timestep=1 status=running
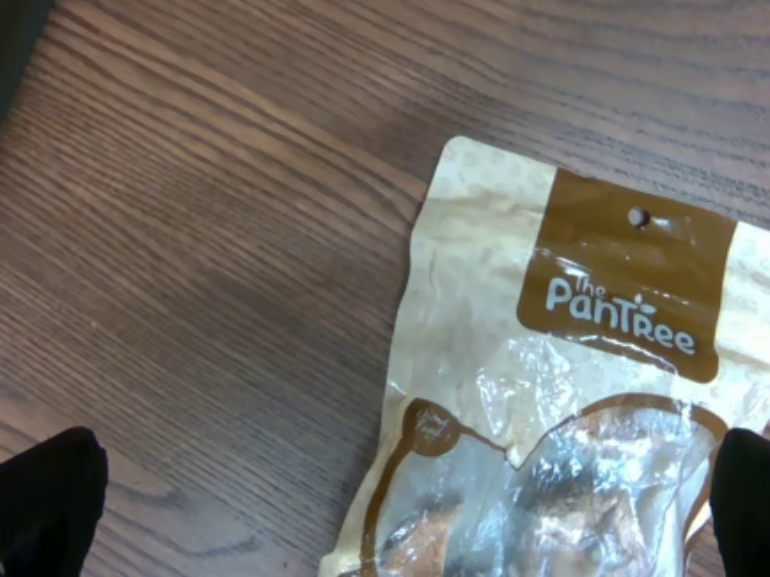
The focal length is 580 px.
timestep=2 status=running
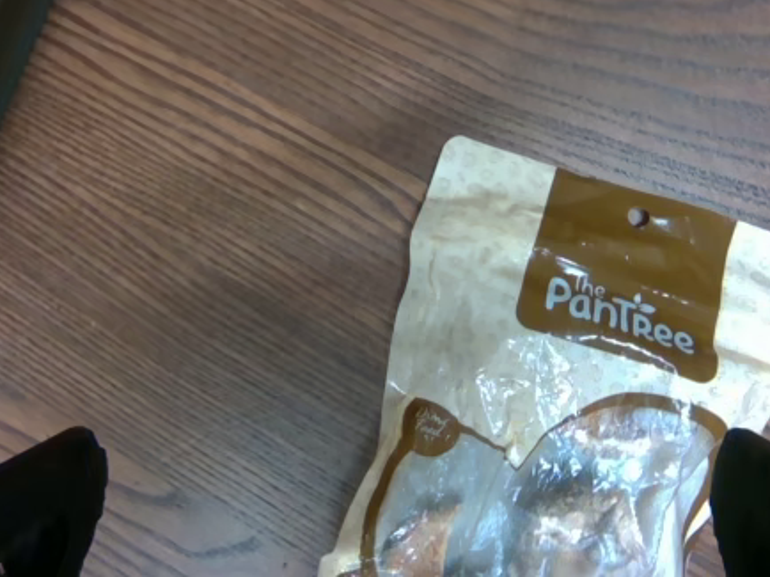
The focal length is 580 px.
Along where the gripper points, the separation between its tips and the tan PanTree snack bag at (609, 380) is 8.7 centimeters.
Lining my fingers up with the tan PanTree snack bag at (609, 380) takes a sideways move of 7.2 centimeters to the right.
